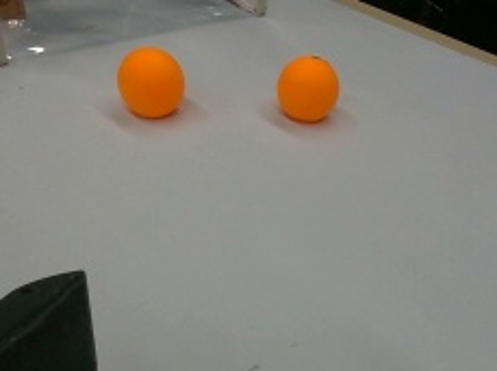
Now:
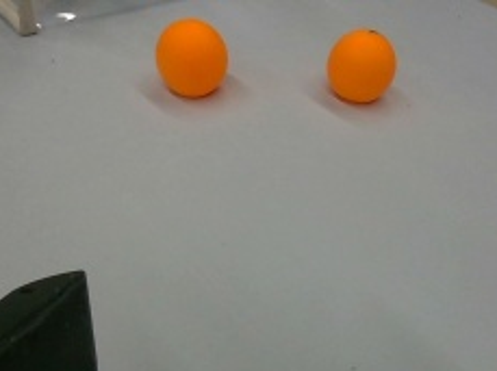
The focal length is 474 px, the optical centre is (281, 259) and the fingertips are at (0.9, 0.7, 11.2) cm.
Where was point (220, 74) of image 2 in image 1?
[178, 97]
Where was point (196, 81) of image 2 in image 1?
[156, 103]
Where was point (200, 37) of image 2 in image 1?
[159, 64]
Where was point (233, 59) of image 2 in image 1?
[189, 84]
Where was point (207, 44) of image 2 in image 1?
[165, 70]
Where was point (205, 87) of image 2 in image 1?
[164, 109]
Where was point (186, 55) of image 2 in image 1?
[146, 81]
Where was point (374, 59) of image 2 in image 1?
[319, 83]
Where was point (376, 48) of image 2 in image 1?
[321, 73]
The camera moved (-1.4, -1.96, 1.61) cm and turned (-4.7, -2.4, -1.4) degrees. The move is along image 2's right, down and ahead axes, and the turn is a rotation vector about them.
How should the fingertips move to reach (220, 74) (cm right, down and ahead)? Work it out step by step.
Same point in image 1: (178, 97)
Lens distortion: small
Corrected for the turn = (178, 97) rotated by (4.7, 2.4, 1.4) degrees = (200, 51)
Shift in y = 51 - 74 = -23 px
Pixels from centre = 51 - 259 = -208 px
Depth = (focal length * move down - pixels from centre * move ahead) / shift = (474 * (-1.96) - (-208) * 1.61) / (-23) = (-929.04 - (-334.88)) / (-23) = -594.16 / (-23) = 25.8 cm
Right of the camera = (x - centre x) * depth / focal length = (220 - 281) * 25.8 / 474 = -3.3 cm
Down from the camera = (y - centre y) * depth / focal length = (74 - 259) * 25.8 / 474 = -10.1 cm
Offset = (right, down, depth) - fingertips = (-3.3, -10.1, 25.8) - (0.9, 0.7, 11.2) = (-4.2, -10.8, 14.6) cm
Between the fingers? no
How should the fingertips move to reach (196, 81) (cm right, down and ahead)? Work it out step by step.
Same point in image 1: (156, 103)
Lens distortion: small
Corrected for the turn = (156, 103) rotated by (4.7, 2.4, 1.4) degrees = (178, 58)
Shift in y = 58 - 81 = -23 px
Pixels from centre = 58 - 259 = -201 px
Depth = (focal length * move down - pixels from centre * move ahead) / shift = (474 * (-1.96) - (-201) * 1.61) / (-23) = (-929.04 - (-323.61)) / (-23) = -605.43 / (-23) = 26.3 cm
Right of the camera = (x - centre x) * depth / focal length = (196 - 281) * 26.3 / 474 = -4.7 cm
Down from the camera = (y - centre y) * depth / focal length = (81 - 259) * 26.3 / 474 = -9.9 cm
Offset = (right, down, depth) - fingertips = (-4.7, -9.9, 26.3) - (0.9, 0.7, 11.2) = (-5.6, -10.6, 15.1) cm
Between the fingers? no
